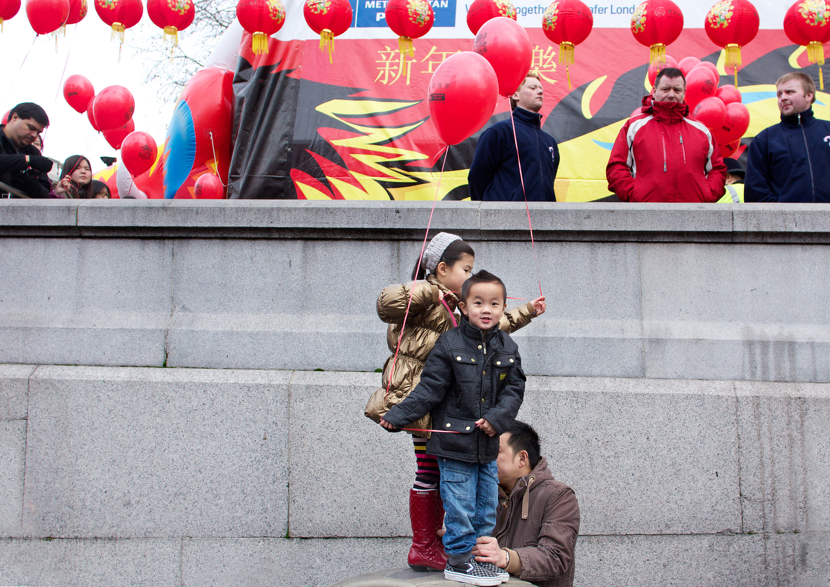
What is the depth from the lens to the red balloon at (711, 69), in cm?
662.9
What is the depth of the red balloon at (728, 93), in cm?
674.6
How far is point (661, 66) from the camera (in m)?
6.45
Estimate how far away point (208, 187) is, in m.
7.50
